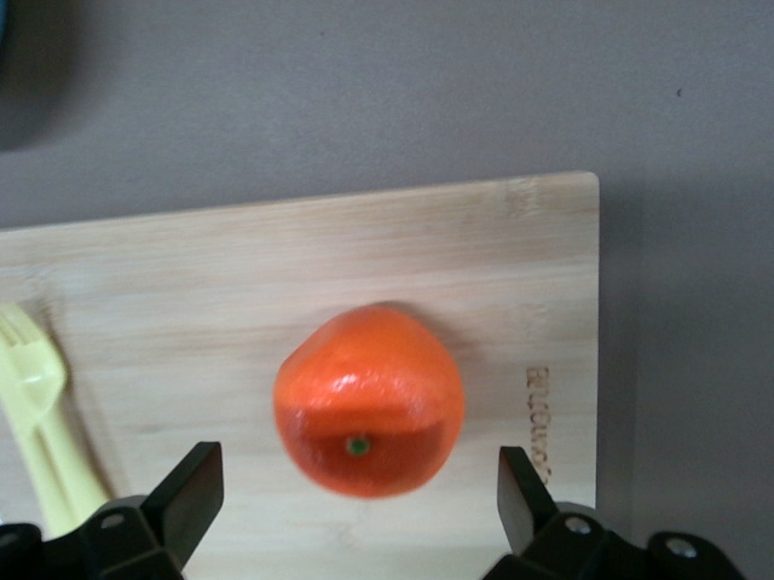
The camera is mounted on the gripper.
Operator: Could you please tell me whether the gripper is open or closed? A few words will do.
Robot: The gripper is open.
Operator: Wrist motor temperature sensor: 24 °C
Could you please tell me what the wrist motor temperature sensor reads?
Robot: The wrist motor temperature sensor reads 24 °C.
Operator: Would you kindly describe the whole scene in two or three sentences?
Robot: A shiny orange-red fruit with a small green spot sits on a pale wooden board, which rests on a plain grey surface. Pale yellow cutlery, including a fork, lies at the left side of the board. Two black gripper fingers reach in from the bottom of the view.
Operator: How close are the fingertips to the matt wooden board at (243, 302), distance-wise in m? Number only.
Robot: 0.099
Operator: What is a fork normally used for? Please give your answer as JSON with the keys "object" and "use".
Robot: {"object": "fork", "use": "picking up and eating food"}
